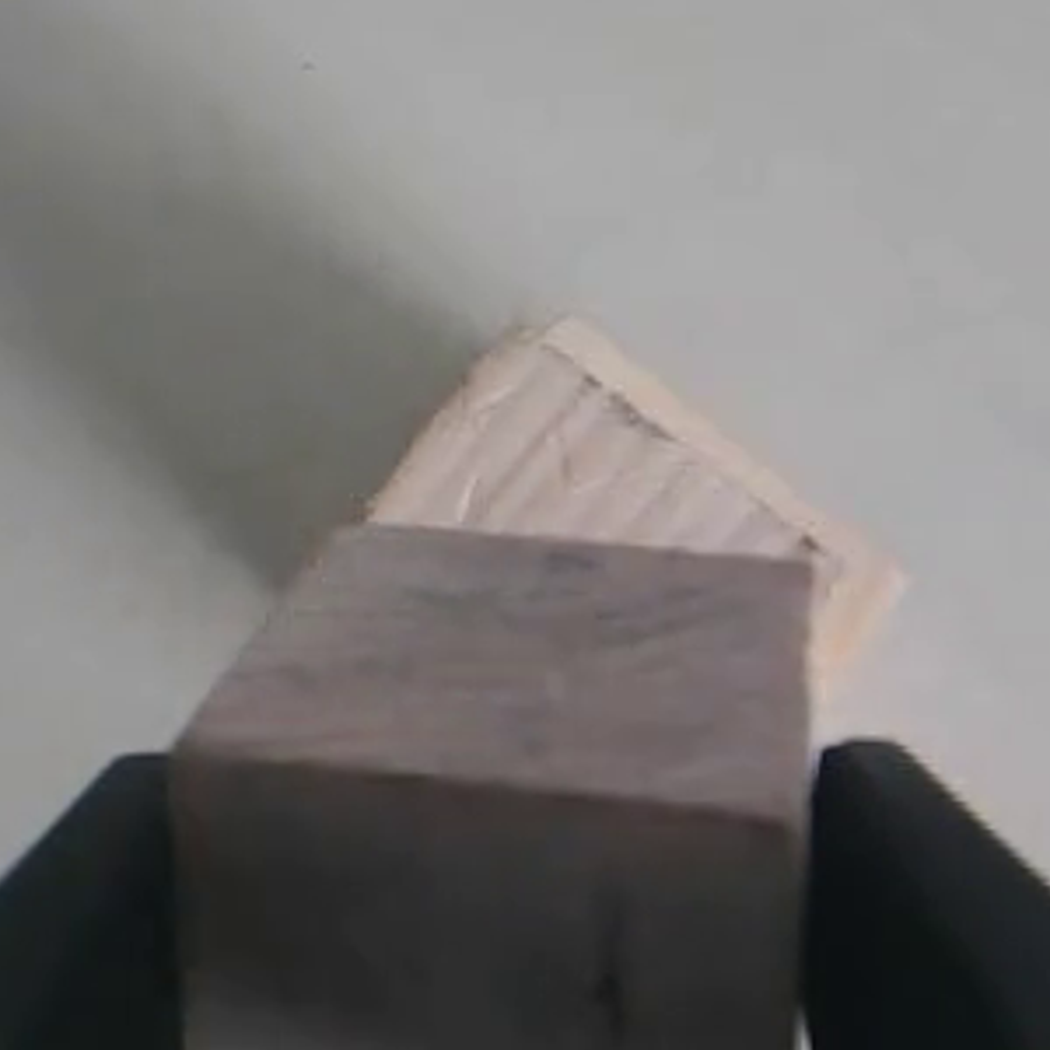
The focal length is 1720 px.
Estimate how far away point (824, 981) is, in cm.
11.2
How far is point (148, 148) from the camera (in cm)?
41.2
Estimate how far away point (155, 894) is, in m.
0.103
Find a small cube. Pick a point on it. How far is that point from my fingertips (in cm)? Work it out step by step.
Where the fingertips would meet: at (507, 883), depth ≈ 12.0 cm
Small cube: at (498, 953), depth ≈ 10.0 cm
Forward = object depth - fingertip depth = 10.0 - 12.0 = -2.0 cm
Right of the fingertips ≈ -0.1 cm
Down from the fingertips ≈ -0.1 cm
Total distance = √(forward² + right² + down²) = √((-2.0)² + (-0.1)² + (-0.1)²) = 2.0 cm
